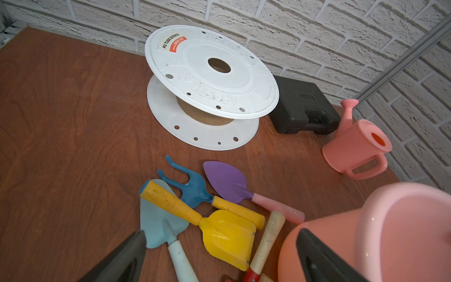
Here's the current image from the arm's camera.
**How far is the white spool at pixel (205, 69) from the fingertips, broken down into sideways, up-down and forward-back?
A) right: 3.3 cm, then down: 7.1 cm, then forward: 29.2 cm
B) left: 3.3 cm, then down: 7.1 cm, then forward: 29.2 cm
C) right: 3.3 cm, then up: 7.1 cm, then forward: 29.2 cm
D) left: 3.3 cm, then up: 7.1 cm, then forward: 29.2 cm**
D)

**The round pink plastic bucket at pixel (368, 231) is on the left or the right of the end effector?
A) right
B) left**
A)

**How far are the gripper fingertips from the purple trowel at pixel (226, 178)?
A) 14.4 cm
B) 22.2 cm**
B)

**How far do I shift left or right to line up with the yellow scoop at pixel (227, 231)?**
Right: 1.0 cm.

**Give me the depth of the yellow scoop at pixel (227, 231).
A) 42.2 cm
B) 16.1 cm
C) 10.0 cm
D) 26.1 cm**
D)

